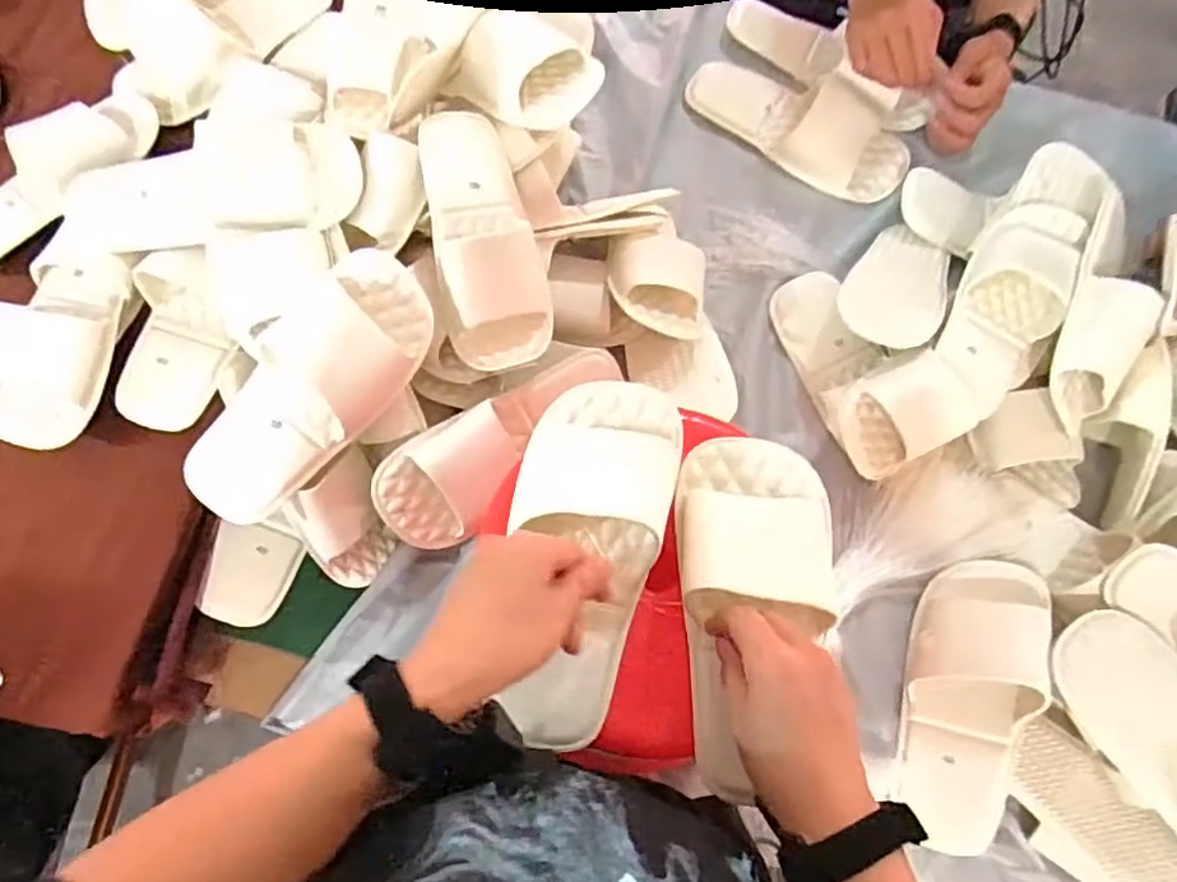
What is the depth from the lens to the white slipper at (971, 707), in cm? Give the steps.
Edges: (990, 560), (960, 857)
Real span across the line of sight: about 28.1 cm
Span in pixels = sqrt((990 - 960)^2 + (857 - 560)^2) = 299 px
Focal length: about 730 px
Depth = focal length * real span / span in pixels = 730 * 28.1 / 299 = 68.6 cm
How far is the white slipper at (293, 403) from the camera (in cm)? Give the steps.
Edges: (415, 274), (201, 503)
Real span across the line of sight: about 26.8 cm
Span in pixels = sqrt((415 - 201)^2 + (503 - 274)^2) = 313 px
Depth = focal length * real span / span in pixels = 730 * 26.8 / 313 = 62.5 cm
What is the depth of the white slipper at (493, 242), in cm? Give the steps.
Edges: (463, 110), (509, 370)
Real span across the line of sight: about 24.3 cm
Span in pixels = sqrt((509 - 463)^2 + (370 - 110)^2) = 264 px
Depth = focal length * real span / span in pixels = 730 * 24.3 / 264 = 67.2 cm
